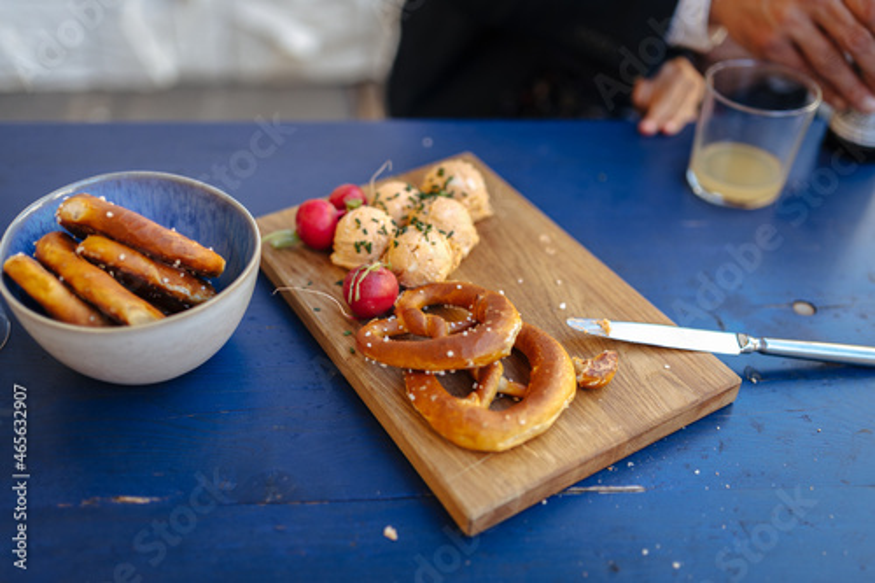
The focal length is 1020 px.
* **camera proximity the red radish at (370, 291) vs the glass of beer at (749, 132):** The red radish.
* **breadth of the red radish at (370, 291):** 31 millimeters.
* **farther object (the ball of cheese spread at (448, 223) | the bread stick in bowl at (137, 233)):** The ball of cheese spread.
